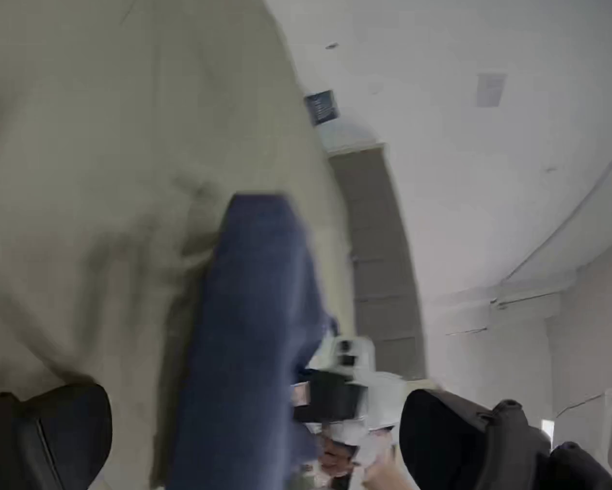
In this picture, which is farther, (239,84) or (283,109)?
(283,109)

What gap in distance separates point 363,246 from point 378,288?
19.1 centimetres

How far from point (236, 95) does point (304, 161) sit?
1.181ft

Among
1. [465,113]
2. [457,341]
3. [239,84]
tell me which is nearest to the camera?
[239,84]

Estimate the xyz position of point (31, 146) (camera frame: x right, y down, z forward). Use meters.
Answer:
(-0.087, -0.035, 0.055)

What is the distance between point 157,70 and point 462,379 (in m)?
4.67

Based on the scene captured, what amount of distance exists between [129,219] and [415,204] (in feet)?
7.02

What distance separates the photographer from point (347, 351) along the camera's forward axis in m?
0.30

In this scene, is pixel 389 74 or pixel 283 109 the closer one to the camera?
pixel 283 109

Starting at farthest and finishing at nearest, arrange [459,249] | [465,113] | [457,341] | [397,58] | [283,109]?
[457,341] > [459,249] > [465,113] > [397,58] > [283,109]

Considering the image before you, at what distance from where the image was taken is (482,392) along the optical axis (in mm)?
3293

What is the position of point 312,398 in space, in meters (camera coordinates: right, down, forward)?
(0.009, 0.133, 0.217)

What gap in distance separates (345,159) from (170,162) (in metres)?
1.35

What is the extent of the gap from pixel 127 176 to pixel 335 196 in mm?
1074

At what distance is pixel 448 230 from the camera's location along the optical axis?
2378 mm

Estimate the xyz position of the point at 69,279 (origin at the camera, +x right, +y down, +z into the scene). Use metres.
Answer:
(-0.079, 0.011, 0.069)

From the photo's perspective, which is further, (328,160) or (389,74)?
(328,160)

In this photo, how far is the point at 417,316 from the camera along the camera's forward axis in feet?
3.27

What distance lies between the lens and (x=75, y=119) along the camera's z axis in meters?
0.07

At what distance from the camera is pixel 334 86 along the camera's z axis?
1132 mm

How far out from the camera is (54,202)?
2.56 inches

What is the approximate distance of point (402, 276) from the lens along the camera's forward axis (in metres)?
1.07

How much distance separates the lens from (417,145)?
58.10 inches
